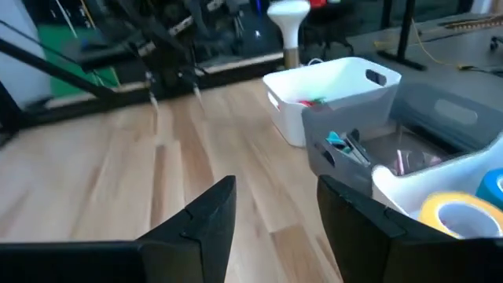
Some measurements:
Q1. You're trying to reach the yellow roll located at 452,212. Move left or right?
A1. right

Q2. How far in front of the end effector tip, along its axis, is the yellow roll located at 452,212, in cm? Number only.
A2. 8.4

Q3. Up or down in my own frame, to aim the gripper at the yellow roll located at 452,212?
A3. down

